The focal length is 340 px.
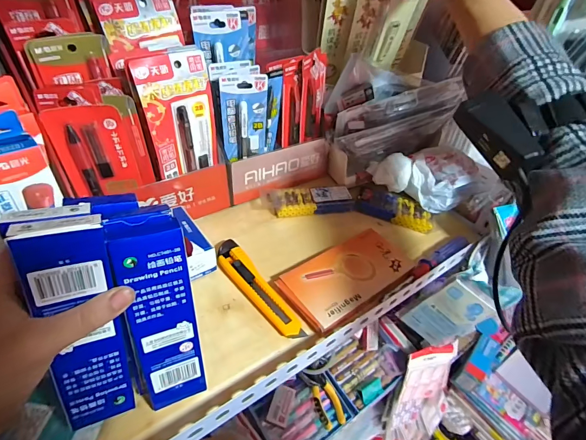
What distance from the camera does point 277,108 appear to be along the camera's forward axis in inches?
19.14

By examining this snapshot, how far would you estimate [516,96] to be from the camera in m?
0.28

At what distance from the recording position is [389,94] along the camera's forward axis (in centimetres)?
54.5

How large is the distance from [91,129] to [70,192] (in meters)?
0.08

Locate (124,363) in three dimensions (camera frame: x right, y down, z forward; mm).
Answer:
(-131, 111, 262)

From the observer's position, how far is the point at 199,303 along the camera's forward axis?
0.40 metres

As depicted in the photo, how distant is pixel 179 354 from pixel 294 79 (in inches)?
14.77

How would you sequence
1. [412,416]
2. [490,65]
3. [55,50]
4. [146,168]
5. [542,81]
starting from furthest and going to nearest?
[412,416] → [146,168] → [55,50] → [490,65] → [542,81]

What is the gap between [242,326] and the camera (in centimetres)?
37.8

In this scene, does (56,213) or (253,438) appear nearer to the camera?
(56,213)

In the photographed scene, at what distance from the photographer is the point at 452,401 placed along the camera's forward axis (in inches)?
48.04

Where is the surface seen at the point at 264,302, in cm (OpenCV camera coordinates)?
(-3.4, 9.5, 39.2)

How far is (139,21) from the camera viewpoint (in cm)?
38.1

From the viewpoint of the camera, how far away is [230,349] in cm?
35.9

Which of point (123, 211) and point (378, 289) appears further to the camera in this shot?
point (378, 289)

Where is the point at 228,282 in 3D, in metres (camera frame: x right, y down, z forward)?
(-0.078, 0.076, 0.410)

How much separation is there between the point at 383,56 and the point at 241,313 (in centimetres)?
44.7

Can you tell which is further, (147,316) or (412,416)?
(412,416)

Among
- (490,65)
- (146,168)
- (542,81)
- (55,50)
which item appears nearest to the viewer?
(542,81)

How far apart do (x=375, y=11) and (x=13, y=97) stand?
43.9 cm

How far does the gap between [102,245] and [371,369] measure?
66.6cm

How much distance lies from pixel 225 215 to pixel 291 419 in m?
0.41

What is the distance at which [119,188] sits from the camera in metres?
0.42
